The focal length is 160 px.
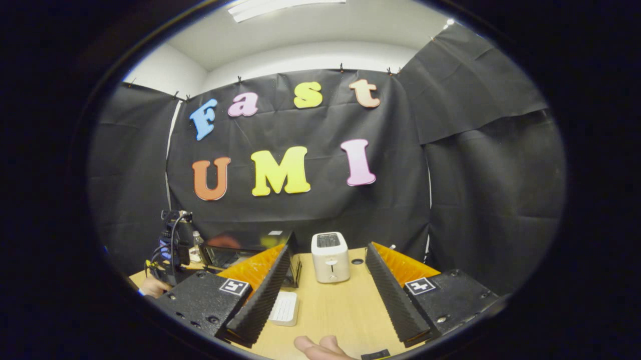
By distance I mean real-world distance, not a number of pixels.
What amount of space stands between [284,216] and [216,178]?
53.3 cm

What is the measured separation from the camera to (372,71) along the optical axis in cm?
95.5

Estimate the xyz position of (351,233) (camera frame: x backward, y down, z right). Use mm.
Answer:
(-876, 327, 166)

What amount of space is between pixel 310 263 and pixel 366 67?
162.3cm

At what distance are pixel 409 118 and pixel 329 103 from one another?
0.559m

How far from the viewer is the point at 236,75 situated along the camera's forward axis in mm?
923

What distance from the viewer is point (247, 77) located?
926 millimetres

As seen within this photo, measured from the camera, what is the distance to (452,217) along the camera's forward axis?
24.80 inches

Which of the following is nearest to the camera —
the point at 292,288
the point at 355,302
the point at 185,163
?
the point at 355,302

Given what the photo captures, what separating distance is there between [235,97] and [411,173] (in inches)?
53.07

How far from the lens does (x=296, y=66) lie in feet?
3.263

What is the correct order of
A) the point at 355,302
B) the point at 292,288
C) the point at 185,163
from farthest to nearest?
the point at 185,163 > the point at 292,288 > the point at 355,302

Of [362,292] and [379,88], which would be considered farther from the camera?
[379,88]

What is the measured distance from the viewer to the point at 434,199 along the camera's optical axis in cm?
79.6

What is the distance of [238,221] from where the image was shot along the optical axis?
878 millimetres

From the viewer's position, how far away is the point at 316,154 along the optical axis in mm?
920

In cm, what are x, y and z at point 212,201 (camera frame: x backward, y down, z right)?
(-85.2, 12.7, -71.1)

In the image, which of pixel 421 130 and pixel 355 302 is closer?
pixel 355 302

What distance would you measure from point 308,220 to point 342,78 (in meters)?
1.162

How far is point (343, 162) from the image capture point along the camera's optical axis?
0.905 metres

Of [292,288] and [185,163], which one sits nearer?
[292,288]

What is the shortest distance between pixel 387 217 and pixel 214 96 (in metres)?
1.576

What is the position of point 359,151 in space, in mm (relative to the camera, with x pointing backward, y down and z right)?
(-901, -213, 217)
